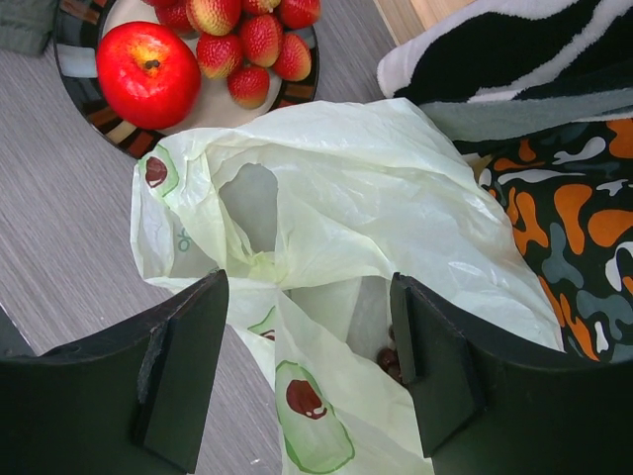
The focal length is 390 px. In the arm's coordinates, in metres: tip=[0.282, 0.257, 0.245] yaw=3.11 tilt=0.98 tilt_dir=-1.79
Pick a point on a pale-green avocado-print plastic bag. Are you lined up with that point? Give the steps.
Pale-green avocado-print plastic bag: pixel (356, 208)
Where the gripper would land, going straight down: (263, 276)
Offset right in the picture ≈ 0.066 m
Offset up in the picture ≈ 0.052 m
Picture right, in the arm's axes = (cos(yaw), sin(yaw)) = (cos(3.11), sin(3.11)) = (-1.000, 0.032)
Picture up, in the arm's axes = (-sin(yaw), cos(yaw)) = (-0.032, -1.000)
Move = offset right × picture right + offset up × picture up = 0.066 × (-1.000, 0.032) + 0.052 × (-0.032, -1.000) = (-0.068, -0.050) m
Goal = tip + move = (0.282, 0.257) + (-0.068, -0.050) = (0.214, 0.207) m
Length of the move = √((-0.068)² + (-0.050)²) = 0.084 m
Lined up (within 0.02 m)? 0.084 ≥ 0.02, so no
